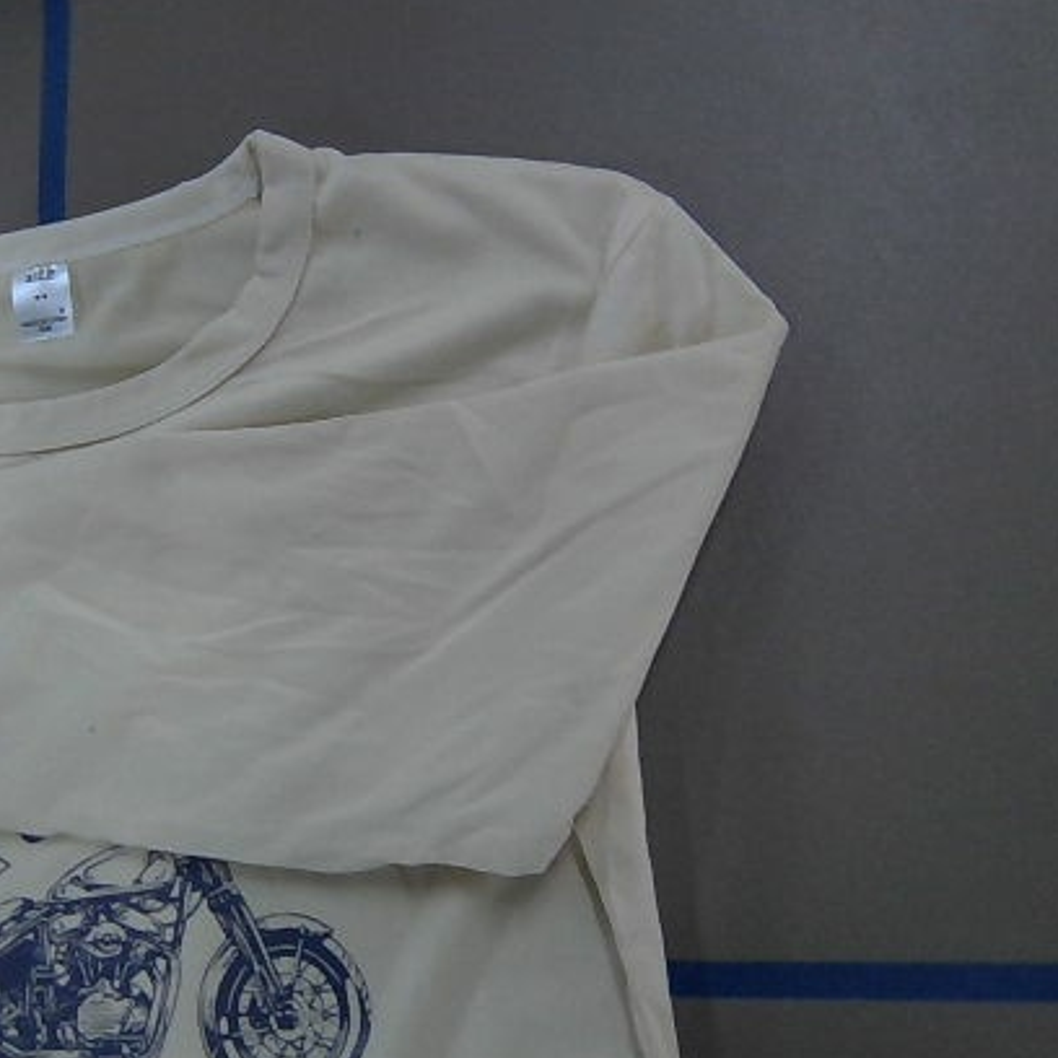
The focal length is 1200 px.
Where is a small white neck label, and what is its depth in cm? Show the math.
Pixel: (42, 299)
Edges: (39, 266), (46, 338)
Size in pixels = sqrt((46 - 39)^2 + (338 - 266)^2) = 72 px
True size: about 2.5 cm
Distance = focal length * true size / size in pixels = 1200 * 2.5 / 72 = 41.7 cm
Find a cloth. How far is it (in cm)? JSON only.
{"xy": [37, 701], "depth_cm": 38.1}
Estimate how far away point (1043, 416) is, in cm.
33.2
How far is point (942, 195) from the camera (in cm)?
34.6
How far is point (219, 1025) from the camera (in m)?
0.355
